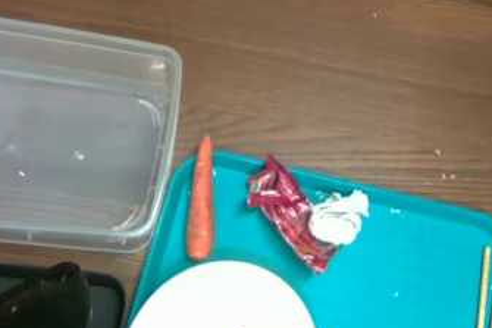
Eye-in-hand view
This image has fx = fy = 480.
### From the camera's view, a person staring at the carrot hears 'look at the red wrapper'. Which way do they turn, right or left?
right

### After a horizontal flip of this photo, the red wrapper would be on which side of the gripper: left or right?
right

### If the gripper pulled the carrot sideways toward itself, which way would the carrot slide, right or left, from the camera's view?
right

